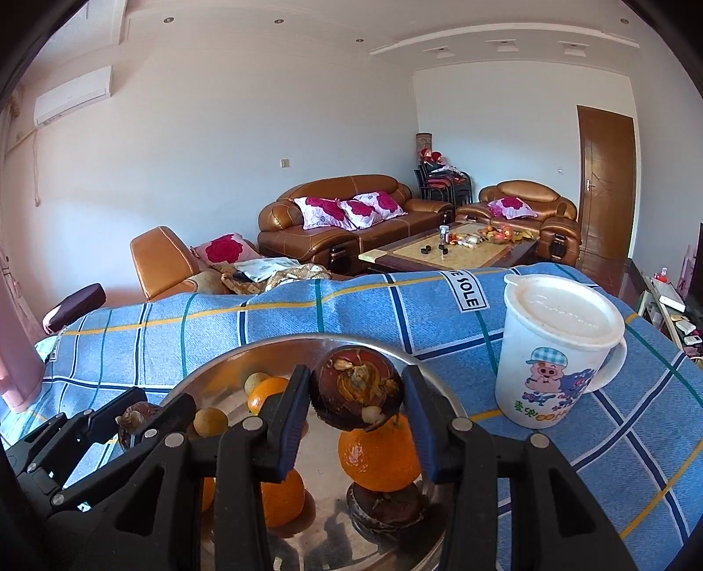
Compute the depth of the orange at (380,457) in camera coordinates. (Unit: metres) 0.12 metres
Which one is closer to the lens, the white lidded mug at (558,352) or the spot at pixel (332,160), in this image? the white lidded mug at (558,352)
Distance of the spot at pixel (309,240) from the lens? (Unit: metres) 2.00 metres
From where this photo was taken, how far away is the spot at pixel (379,264)? (Unit: metres) 1.47 metres
Is the spot at pixel (297,231) in front of the spot at pixel (262,395), as seen from the camera? Yes or no? no
Depth of the spot at pixel (208,98) from the viewer? (Unit: metres) 1.69 metres
